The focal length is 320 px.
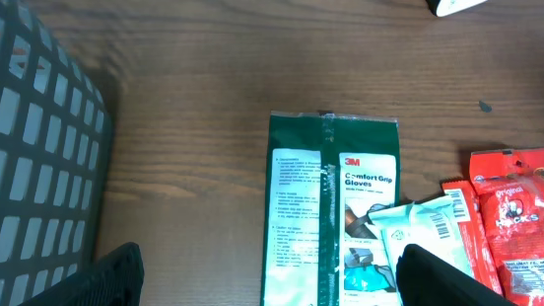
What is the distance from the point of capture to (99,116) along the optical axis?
0.304 meters

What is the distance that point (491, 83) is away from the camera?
0.368 meters

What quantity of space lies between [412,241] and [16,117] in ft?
1.062

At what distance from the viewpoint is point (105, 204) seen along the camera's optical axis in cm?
33.5

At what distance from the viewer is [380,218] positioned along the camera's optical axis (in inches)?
12.37

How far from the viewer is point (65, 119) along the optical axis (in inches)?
9.64

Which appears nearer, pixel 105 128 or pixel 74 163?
pixel 74 163

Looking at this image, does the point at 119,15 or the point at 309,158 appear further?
the point at 119,15

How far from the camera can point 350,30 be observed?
0.387 metres

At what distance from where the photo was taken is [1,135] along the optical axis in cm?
17.8

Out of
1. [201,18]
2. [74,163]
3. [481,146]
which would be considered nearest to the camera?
[74,163]

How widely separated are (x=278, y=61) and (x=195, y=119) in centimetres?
11.8

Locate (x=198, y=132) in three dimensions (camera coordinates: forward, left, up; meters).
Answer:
(0.355, 0.082, 0.023)

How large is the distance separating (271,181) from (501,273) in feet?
0.762

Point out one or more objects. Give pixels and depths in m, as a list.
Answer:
- green packet (329,216): 0.318 m

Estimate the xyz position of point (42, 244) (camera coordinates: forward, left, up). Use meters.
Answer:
(0.222, 0.162, -0.064)

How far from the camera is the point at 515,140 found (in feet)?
1.149

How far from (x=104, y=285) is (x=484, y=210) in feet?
1.121
